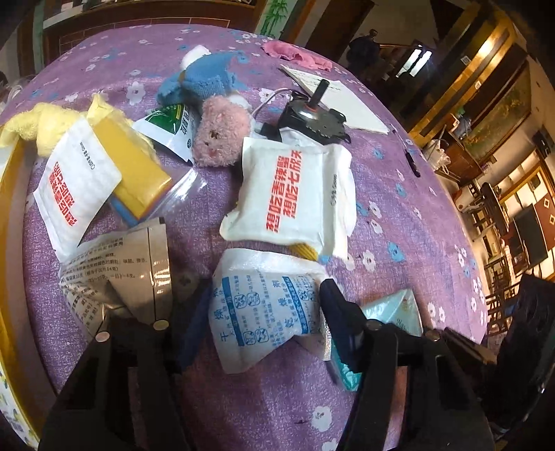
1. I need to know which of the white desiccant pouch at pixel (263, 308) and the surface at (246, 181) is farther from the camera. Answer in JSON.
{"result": "surface at (246, 181)"}
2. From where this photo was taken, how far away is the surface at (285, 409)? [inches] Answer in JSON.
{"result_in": 3.6}
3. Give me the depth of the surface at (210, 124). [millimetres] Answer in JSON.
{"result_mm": 132}
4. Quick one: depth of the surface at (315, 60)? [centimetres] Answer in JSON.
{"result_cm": 41.0}
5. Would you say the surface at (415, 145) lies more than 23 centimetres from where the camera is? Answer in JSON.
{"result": true}
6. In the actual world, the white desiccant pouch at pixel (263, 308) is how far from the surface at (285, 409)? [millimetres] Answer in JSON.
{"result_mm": 70}
